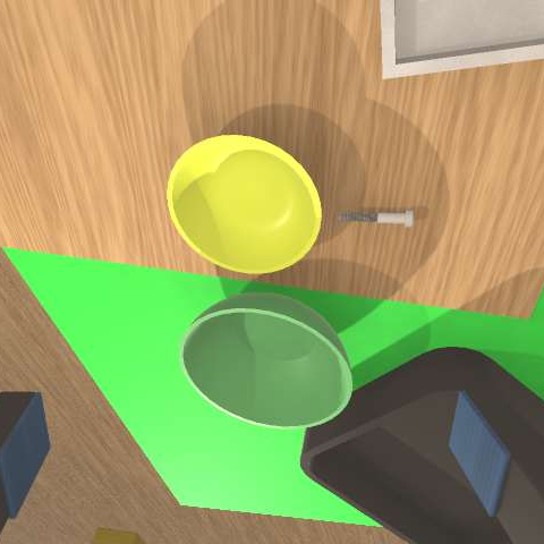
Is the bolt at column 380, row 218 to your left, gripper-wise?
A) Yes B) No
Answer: B
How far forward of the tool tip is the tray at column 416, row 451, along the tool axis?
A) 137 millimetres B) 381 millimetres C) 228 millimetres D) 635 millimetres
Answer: C
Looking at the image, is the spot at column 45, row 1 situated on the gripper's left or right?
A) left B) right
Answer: A
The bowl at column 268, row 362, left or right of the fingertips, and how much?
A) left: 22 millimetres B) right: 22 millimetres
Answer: B
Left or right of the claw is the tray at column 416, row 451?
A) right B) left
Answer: A
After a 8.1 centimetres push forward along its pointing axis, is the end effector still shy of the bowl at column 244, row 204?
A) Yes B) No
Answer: A
